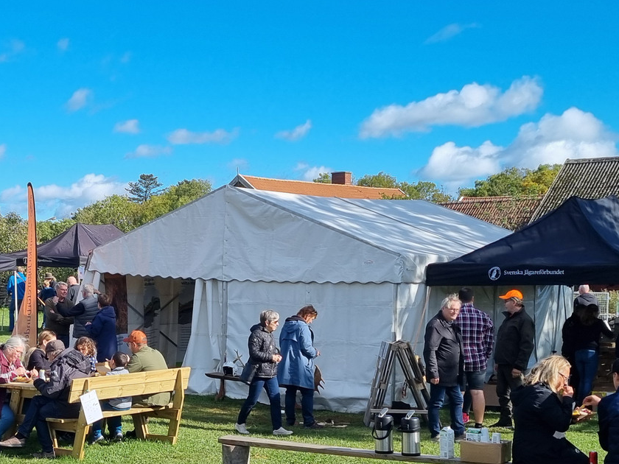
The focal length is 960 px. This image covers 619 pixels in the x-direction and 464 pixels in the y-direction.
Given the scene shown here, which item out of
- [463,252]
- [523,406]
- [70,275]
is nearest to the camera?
[523,406]

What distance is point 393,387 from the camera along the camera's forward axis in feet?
38.1

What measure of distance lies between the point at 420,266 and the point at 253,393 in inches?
122

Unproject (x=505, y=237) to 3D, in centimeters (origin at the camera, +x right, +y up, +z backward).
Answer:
(254, -10, -1326)

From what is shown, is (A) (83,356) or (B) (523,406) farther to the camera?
(A) (83,356)

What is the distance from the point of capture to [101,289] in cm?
1629

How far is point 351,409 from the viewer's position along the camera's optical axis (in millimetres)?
12456

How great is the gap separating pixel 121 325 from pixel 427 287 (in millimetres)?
6517

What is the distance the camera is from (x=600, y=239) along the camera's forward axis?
1203 centimetres

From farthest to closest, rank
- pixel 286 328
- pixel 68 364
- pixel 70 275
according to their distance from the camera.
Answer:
pixel 70 275 → pixel 286 328 → pixel 68 364

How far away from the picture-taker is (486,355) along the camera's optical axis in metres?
11.0

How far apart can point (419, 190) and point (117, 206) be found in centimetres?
2220

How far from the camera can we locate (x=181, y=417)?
11.3 meters

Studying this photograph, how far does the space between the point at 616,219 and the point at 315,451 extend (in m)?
6.63

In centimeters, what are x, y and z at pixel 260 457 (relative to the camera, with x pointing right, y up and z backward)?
(-48, -222, -937)

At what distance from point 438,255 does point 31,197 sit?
20.6 ft

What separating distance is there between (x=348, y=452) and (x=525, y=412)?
166 cm

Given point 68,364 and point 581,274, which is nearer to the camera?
point 68,364

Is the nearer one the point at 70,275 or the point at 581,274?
the point at 581,274

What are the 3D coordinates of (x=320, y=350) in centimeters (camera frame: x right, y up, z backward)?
(13, -156, -1269)

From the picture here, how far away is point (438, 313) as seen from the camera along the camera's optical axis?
36.2ft

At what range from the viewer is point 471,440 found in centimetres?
669

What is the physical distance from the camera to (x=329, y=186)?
1843 cm
